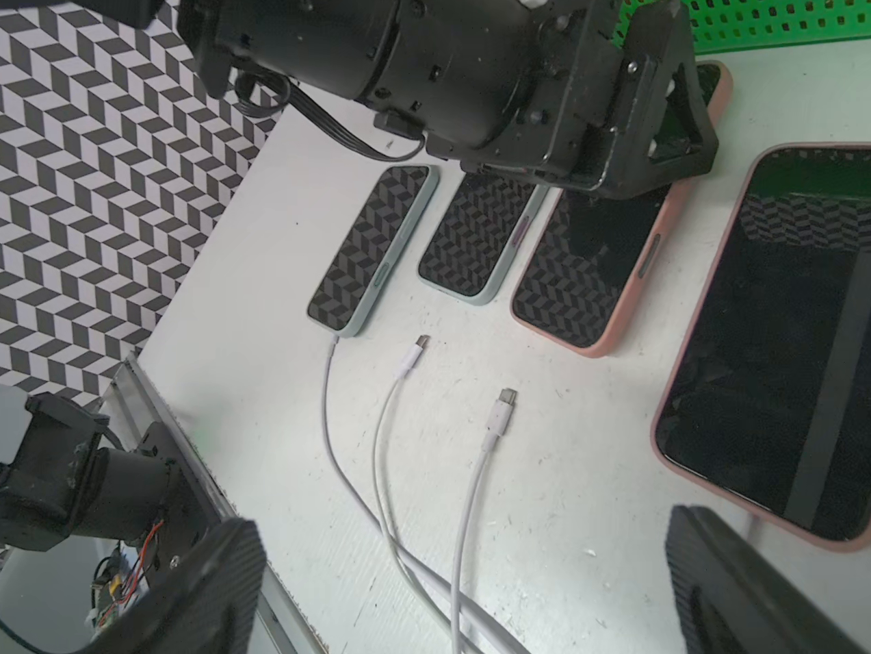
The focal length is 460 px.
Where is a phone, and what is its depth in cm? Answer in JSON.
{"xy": [809, 344], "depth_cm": 17.1}
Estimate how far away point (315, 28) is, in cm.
13.7
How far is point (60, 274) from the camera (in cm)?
56.9
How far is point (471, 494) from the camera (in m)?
0.229
